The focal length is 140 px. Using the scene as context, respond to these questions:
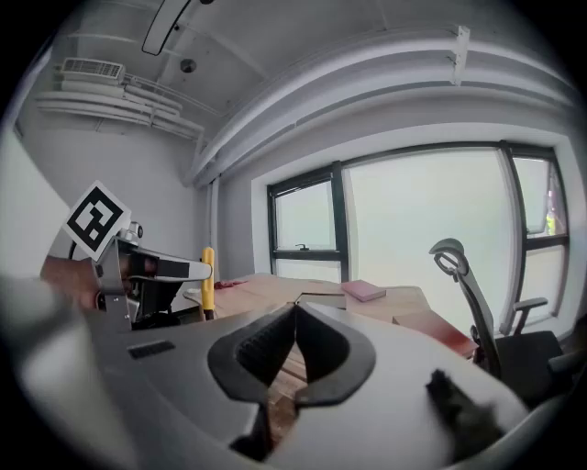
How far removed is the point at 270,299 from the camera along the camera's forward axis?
2.429 ft

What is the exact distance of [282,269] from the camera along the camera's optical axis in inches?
67.33

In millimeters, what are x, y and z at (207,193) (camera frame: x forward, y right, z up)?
(1853, -1336, 622)

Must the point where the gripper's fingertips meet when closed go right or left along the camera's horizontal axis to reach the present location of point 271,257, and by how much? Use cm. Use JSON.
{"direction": "left", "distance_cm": 30.3}

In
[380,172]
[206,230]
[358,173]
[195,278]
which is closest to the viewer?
[195,278]

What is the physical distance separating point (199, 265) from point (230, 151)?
4.904ft

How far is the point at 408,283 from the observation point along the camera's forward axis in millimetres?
958

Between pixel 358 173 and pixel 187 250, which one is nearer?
pixel 358 173

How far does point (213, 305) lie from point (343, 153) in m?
1.34

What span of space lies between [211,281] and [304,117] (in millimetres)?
1279

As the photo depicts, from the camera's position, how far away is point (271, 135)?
3.663ft

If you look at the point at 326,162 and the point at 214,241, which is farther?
the point at 214,241

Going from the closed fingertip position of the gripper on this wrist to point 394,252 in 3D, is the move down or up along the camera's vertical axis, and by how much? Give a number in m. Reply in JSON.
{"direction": "down", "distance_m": 0.108}

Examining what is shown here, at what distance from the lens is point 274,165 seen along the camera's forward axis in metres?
1.33

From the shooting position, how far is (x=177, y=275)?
134 millimetres

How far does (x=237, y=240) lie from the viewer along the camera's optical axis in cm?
170.1

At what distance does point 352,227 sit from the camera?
1.24 metres

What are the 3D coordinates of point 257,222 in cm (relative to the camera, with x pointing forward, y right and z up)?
(158.9, -45.2, 13.6)

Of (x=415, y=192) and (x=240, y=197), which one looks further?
(x=240, y=197)

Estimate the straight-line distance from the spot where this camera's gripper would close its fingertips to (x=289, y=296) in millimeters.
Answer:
748

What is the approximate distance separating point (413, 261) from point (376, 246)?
343 mm

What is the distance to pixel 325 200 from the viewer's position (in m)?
1.40

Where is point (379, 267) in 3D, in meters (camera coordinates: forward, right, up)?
(1.112, 0.746, -0.299)

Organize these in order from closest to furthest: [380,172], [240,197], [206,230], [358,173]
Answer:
[380,172]
[358,173]
[240,197]
[206,230]

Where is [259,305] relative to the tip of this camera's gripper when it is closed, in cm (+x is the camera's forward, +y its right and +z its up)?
(56.1, -18.5, -32.0)

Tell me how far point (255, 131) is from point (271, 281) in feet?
4.19

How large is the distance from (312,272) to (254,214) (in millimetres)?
928
